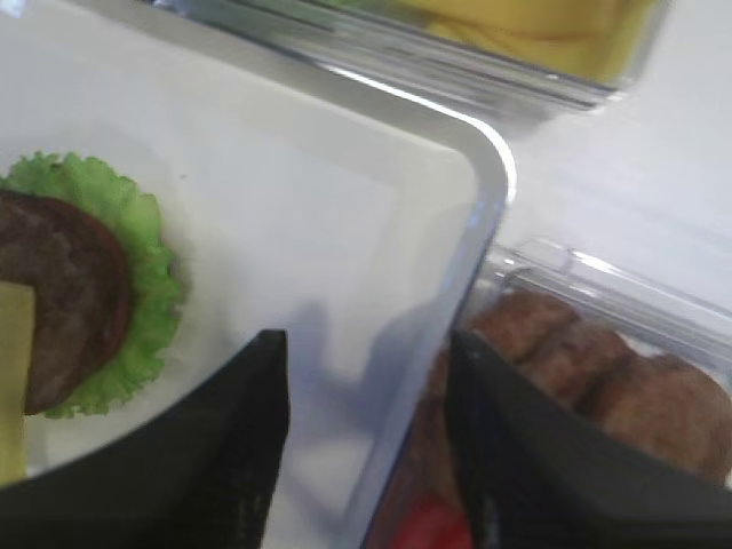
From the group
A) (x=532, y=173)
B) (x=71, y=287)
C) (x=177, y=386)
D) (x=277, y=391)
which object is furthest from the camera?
(x=177, y=386)

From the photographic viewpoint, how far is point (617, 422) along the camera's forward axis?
0.648 feet

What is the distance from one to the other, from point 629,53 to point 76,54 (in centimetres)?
23.7

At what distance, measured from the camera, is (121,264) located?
0.774 feet

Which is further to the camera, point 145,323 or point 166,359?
point 166,359

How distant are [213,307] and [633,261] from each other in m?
0.191

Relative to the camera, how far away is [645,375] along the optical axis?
0.202 metres

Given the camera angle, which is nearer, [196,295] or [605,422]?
[605,422]

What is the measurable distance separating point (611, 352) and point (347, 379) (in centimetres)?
11.5

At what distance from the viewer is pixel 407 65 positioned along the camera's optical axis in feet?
0.759

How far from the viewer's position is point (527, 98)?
0.731ft

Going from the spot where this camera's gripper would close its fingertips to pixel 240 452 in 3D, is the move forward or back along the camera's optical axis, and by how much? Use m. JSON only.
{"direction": "back", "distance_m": 0.036}

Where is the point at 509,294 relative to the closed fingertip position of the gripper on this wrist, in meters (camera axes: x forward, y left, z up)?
(0.084, -0.051, 0.019)

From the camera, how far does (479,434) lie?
93 millimetres

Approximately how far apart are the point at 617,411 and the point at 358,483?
12.4 centimetres

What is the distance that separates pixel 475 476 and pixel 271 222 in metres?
0.183

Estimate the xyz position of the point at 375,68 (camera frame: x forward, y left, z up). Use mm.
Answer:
(234, -3, 79)

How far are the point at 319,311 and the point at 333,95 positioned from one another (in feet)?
0.323

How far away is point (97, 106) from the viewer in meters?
0.264

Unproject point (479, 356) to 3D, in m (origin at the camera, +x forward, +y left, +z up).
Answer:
(0.103, -0.020, -0.018)

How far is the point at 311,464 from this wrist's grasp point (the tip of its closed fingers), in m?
0.161

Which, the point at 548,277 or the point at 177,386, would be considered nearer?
the point at 548,277

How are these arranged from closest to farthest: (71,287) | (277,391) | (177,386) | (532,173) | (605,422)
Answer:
(277,391), (605,422), (71,287), (532,173), (177,386)

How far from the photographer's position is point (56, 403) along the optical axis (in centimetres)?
23.3

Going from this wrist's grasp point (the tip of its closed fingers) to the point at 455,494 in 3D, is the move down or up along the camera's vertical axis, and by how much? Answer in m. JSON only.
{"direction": "down", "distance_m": 0.052}

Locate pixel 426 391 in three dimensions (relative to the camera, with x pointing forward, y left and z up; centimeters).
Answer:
(19.0, -1.9, -4.6)

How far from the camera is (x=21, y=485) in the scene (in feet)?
0.196
